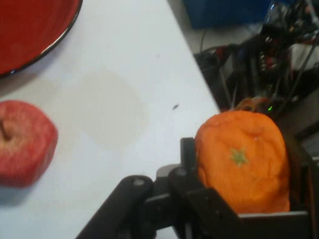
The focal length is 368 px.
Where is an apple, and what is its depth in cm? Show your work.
Pixel: (12, 141)
Edge pixels: (16, 100), (16, 186)
Size in pixels = 186 - 100 = 86 px
Real size ≈ 6.9 cm
Depth = focal length · real size / size in pixels = 368 · 6.9 / 86 = 29.5 cm
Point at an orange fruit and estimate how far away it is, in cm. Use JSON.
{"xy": [242, 159], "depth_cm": 15.7}
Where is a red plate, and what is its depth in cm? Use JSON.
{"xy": [17, 7], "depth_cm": 40.5}
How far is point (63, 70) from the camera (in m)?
0.39
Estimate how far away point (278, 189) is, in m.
0.15
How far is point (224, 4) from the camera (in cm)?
105.9
